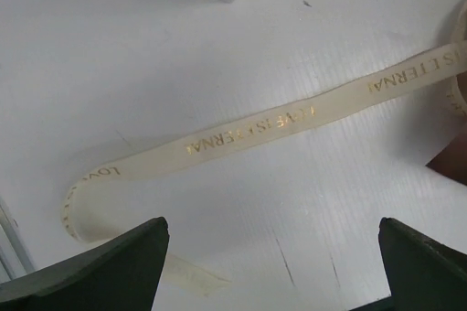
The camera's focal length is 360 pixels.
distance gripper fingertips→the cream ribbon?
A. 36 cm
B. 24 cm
B
